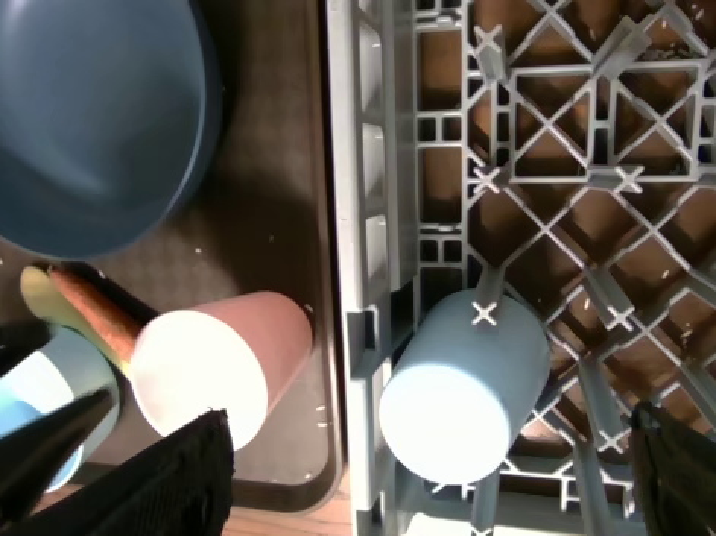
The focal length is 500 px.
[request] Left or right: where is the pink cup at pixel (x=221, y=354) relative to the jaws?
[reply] left
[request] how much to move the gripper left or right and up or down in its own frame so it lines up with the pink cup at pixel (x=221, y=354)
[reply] left by 9.8 cm, down by 6.5 cm
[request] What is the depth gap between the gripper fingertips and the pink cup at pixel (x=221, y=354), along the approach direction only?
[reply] 12.8 cm
